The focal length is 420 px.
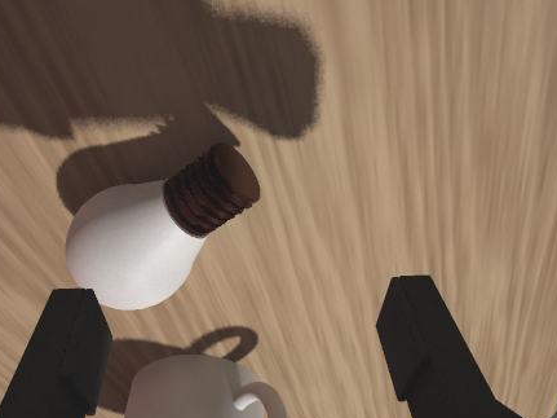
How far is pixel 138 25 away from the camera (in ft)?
0.460

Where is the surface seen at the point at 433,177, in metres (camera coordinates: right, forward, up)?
(0.066, 0.185, 0.013)

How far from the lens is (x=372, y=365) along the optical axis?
271 mm

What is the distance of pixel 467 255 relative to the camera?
0.215 metres

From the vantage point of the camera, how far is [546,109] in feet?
0.552

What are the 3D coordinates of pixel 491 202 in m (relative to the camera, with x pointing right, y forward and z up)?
(0.094, 0.195, 0.003)

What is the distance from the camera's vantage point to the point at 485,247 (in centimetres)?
21.2

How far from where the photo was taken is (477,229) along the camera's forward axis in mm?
205

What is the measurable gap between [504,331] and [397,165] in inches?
5.59

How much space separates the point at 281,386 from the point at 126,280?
0.573 ft

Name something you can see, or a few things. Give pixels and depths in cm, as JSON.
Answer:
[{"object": "bulb", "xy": [155, 228], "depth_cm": 14.5}]

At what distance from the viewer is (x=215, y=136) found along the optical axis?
16.7 cm

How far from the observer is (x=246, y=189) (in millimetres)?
144
